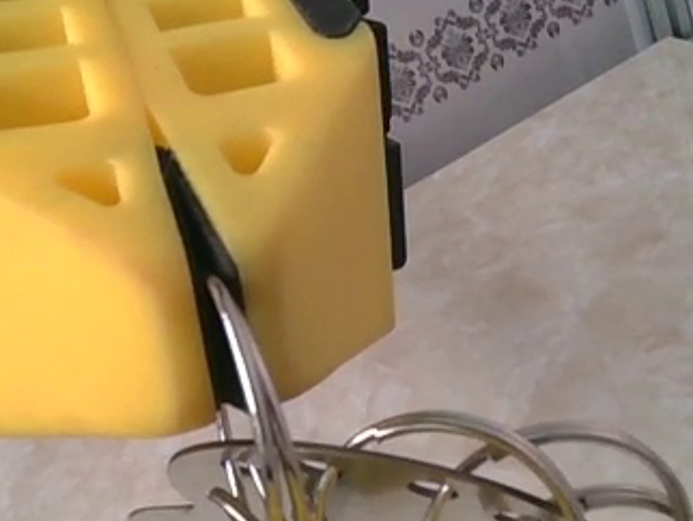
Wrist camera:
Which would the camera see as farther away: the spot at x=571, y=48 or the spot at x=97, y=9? spot at x=571, y=48
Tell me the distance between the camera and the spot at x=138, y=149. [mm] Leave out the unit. 73
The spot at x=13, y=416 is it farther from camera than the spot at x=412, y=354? no
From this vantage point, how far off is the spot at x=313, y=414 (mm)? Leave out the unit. 546
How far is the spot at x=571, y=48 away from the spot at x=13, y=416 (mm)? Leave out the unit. 797
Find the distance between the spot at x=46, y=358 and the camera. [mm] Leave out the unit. 72
